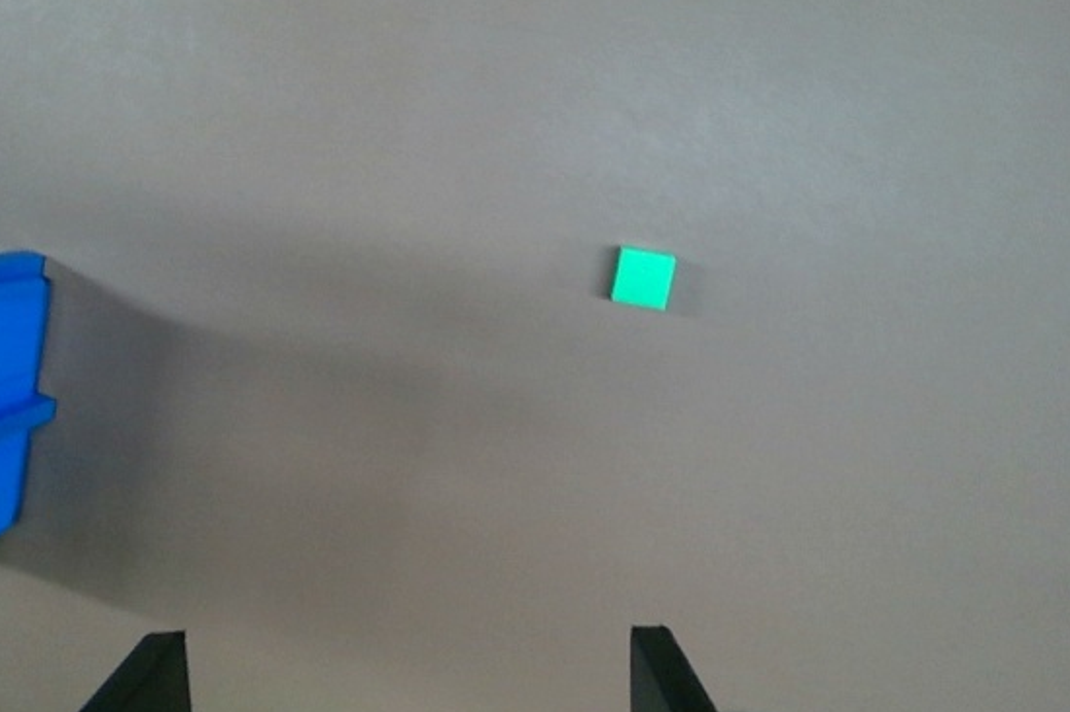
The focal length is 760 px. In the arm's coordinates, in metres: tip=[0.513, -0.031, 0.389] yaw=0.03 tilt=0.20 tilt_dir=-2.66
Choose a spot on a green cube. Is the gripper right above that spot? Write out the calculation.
Green cube: pixel (642, 275)
Going straight down, the gripper lands at: (537, 341)
Error right in the image ≈ 0.072 m
Error up in the image ≈ 0.050 m
Image right, in the arm's axes = (cos(yaw), sin(yaw)) = (cos(0.03), sin(0.03)) = (1.000, 0.030)
Image up, in the arm's axes = (-sin(yaw), cos(yaw)) = (-0.030, 1.000)
Move = error right · image right + error up · image up = 0.072 · (1.000, 0.030) + 0.050 · (-0.030, 1.000) = (0.070, 0.052) m
New position = tip + move = (0.513, -0.031) + (0.070, 0.052) = (0.583, 0.021) m
Length of the move = √(0.070² + 0.052²) = 0.087 m
Lined up (within 0.02 m)? 0.087 ≥ 0.02, so no
